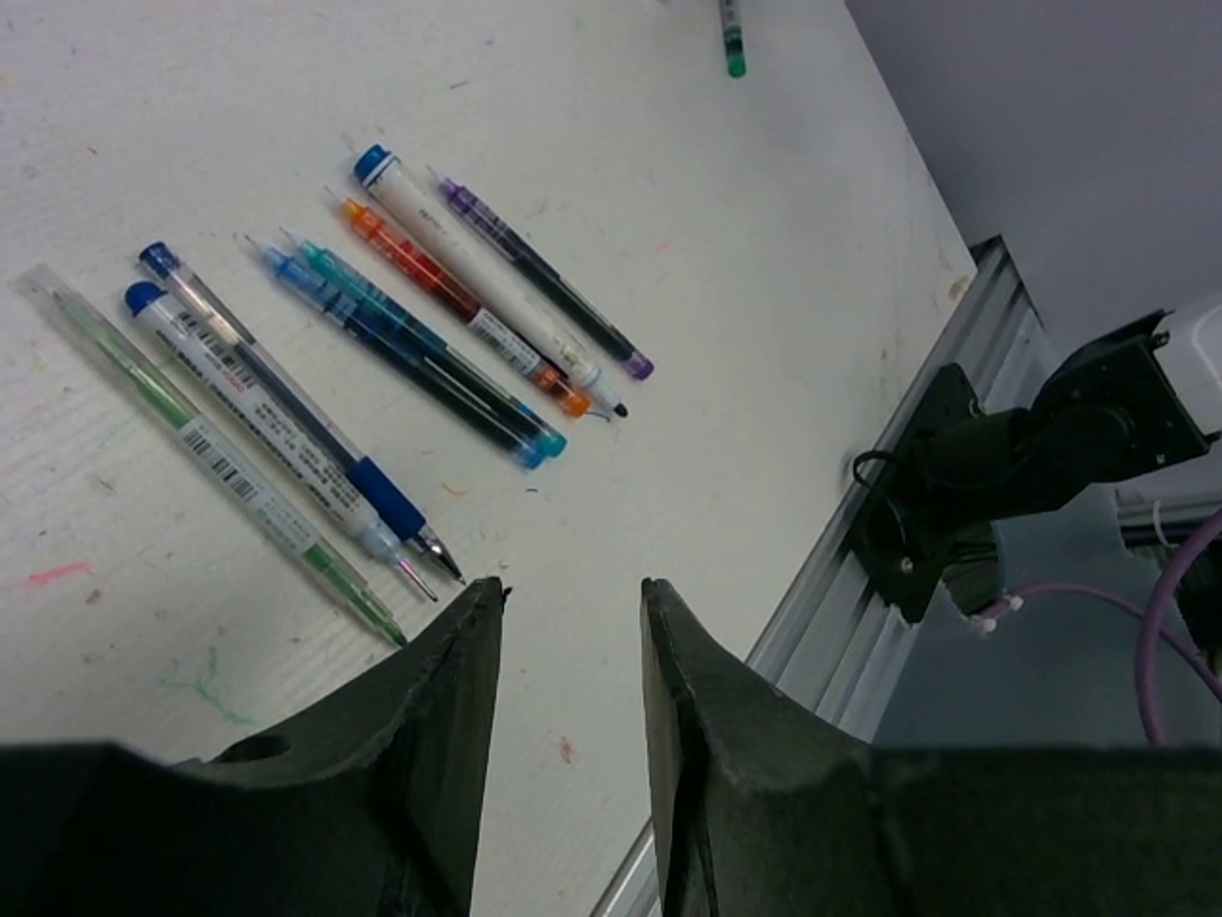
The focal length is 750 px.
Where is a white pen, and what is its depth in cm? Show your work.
Position in the image: (384, 176)
Edges: (364, 154), (625, 415)
Apparent size = √((625 − 364)² + (415 − 154)²) = 369 px
True size ≈ 13.6 cm
Depth = focal length × true size ÷ apparent size = 750 × 13.6 ÷ 369 = 27.6 cm
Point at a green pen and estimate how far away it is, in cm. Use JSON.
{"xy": [73, 314], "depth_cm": 19.2}
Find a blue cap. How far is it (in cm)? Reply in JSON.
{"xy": [142, 295], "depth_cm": 20.3}
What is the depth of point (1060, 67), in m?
0.55
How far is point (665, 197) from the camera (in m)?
0.37
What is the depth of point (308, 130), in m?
0.25
